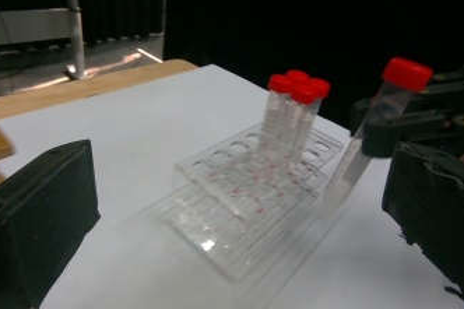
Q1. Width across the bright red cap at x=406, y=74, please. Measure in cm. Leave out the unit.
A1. 1.4

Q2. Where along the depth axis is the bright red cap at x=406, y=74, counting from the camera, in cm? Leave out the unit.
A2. 15.3

